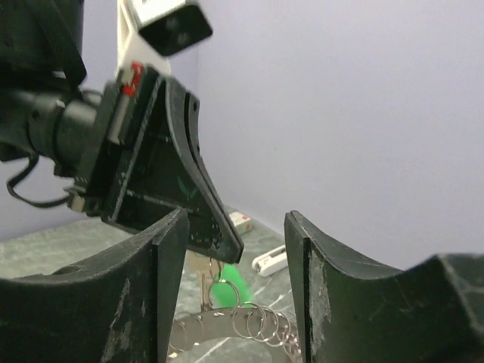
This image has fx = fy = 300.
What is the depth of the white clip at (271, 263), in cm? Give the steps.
Actual size ≈ 4.5 cm
Edges: (266, 252), (275, 271)
Size in pixels = √((275 - 266)² + (271 - 252)²) = 21 px
Depth = focal length · actual size / size in pixels = 300 · 4.5 / 21 = 64.3 cm
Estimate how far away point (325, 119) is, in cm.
64.6
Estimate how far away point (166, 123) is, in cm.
19.0
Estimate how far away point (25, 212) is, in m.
0.674
